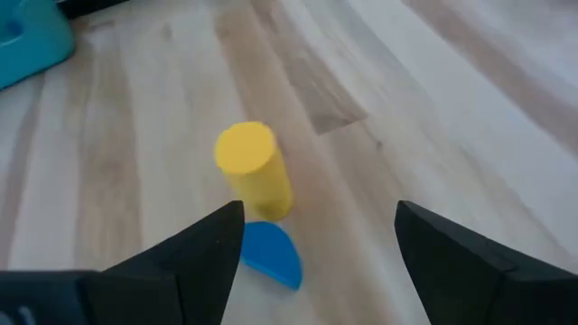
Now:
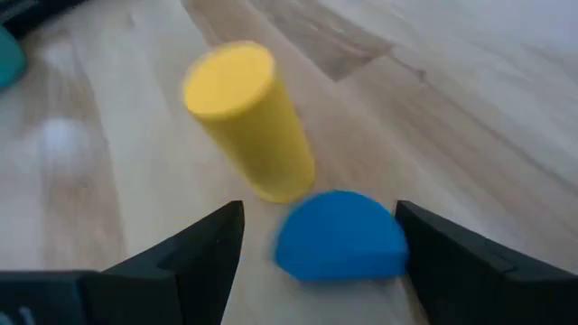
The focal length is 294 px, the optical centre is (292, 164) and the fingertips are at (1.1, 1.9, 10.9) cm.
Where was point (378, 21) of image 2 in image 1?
[363, 91]
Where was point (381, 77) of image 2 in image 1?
[351, 139]
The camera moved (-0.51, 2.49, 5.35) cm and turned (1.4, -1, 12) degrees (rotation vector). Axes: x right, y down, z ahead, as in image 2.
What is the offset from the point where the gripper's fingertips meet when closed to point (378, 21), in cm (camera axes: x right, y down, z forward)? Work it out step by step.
Same point in image 1: (363, 91)
Lens distortion: small
Without the rotation = (363, 91) rotated by (-1.4, 1, -12) degrees = (352, 85)
Disparity in y = 85 - 21 = 64 px
Pixels from centre = 85 - 164 = -79 px
Depth = (focal length * move down - pixels from centre * move ahead) / disparity = (294 * 2.49 - (-79) * 5.35) / 64 = (732.06 - (-422.65)) / 64 = 1154.71 / 64 = 18.0 cm
Right of the camera = (x - centre x) * depth / focal length = (378 - 292) * 18.0 / 294 = 5.3 cm
Down from the camera = (y - centre y) * depth / focal length = (21 - 164) * 18.0 / 294 = -8.8 cm
From the fingertips = (right, down, depth) - fingertips = (5.3, -8.8, 18.0) - (1.1, 1.9, 10.9) = (4.2, -10.7, 7.1) cm
Is that point where the fingertips would close? no
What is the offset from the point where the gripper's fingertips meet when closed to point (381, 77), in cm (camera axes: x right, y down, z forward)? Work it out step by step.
Same point in image 1: (351, 139)
Lens distortion: small
Without the rotation = (351, 139) rotated by (-1.4, 1, -12) degrees = (350, 134)
Disparity in y = 134 - 77 = 57 px
Pixels from centre = 134 - 164 = -30 px
Depth = (focal length * move down - pixels from centre * move ahead) / disparity = (294 * 2.49 - (-30) * 5.35) / 57 = (732.06 - (-160.5)) / 57 = 892.56 / 57 = 15.7 cm
Right of the camera = (x - centre x) * depth / focal length = (381 - 292) * 15.7 / 294 = 4.8 cm
Down from the camera = (y - centre y) * depth / focal length = (77 - 164) * 15.7 / 294 = -4.6 cm
From the fingertips = (right, down, depth) - fingertips = (4.8, -4.6, 15.7) - (1.1, 1.9, 10.9) = (3.7, -6.5, 4.8) cm
Is that point where the fingertips would close? no
